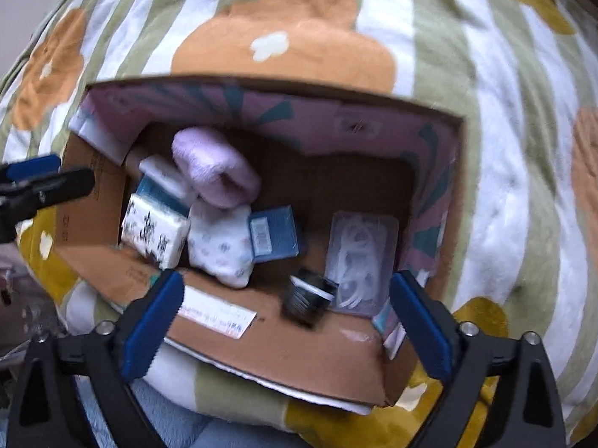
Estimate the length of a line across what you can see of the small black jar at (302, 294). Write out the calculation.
True span ≈ 3.2 cm
Opposite edges: (287, 287), (329, 308)
Span in pixels = √((329 - 287)² + (308 - 287)²) = 47 px
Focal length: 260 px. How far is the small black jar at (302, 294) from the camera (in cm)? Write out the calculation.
Depth = focal length · true span / span in pixels = 260 · 3.2 / 47 = 17.7 cm
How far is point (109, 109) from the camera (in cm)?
20.4
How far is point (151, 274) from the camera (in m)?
0.197
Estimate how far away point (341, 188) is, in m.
0.205
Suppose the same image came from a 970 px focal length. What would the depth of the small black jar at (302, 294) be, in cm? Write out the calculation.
Depth = focal length · true span / span in pixels = 970 · 3.2 / 47 = 66.0 cm
